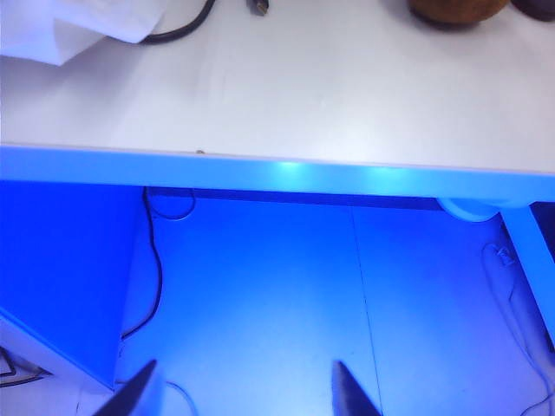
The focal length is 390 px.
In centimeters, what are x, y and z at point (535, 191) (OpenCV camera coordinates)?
(13.3, -0.9, 21.0)

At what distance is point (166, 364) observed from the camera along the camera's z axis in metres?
0.834

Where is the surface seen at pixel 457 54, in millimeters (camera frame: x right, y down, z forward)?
(108, -97, 249)

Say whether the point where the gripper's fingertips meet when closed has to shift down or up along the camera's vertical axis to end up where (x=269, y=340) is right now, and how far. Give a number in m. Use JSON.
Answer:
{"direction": "down", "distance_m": 0.254}

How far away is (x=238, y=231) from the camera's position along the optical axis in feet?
3.317

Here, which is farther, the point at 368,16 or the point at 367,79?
the point at 368,16

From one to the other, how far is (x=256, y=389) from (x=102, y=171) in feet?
2.493

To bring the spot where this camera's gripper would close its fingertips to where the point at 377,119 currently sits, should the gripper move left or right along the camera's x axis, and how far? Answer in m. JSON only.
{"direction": "right", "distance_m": 0.058}

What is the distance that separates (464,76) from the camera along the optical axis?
9.36 inches

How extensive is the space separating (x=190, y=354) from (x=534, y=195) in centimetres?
78.6

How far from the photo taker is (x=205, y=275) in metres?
0.936

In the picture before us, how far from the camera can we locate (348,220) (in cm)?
107.9

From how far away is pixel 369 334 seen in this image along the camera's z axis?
0.917 m

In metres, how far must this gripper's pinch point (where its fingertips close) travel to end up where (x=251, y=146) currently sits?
0.113

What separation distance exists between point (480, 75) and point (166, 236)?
85.9cm

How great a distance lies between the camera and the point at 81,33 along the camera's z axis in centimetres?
17.0

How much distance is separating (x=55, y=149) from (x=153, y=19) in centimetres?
7.1

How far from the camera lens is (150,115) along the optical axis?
185 mm

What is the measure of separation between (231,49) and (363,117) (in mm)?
82

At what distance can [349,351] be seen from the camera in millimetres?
889

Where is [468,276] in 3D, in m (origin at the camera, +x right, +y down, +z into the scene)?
(0.486, 0.179, 1.045)

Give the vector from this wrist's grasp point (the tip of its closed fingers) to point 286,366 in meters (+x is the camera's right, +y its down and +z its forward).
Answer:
(0.013, 0.303, 0.760)

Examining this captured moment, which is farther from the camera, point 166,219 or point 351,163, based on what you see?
point 166,219

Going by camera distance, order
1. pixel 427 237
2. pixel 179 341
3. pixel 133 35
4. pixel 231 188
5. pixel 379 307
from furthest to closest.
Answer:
1. pixel 427 237
2. pixel 379 307
3. pixel 179 341
4. pixel 231 188
5. pixel 133 35

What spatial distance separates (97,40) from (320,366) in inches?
32.13

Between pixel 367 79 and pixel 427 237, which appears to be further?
pixel 427 237

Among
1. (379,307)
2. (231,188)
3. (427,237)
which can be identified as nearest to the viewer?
(231,188)
